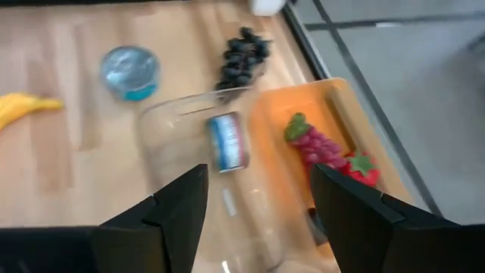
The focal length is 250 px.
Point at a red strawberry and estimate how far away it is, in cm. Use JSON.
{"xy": [359, 169], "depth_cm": 38.2}
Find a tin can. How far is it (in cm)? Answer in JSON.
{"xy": [224, 128], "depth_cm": 32.3}
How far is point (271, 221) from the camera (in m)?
0.375
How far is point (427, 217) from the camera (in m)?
0.061
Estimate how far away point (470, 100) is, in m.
1.995
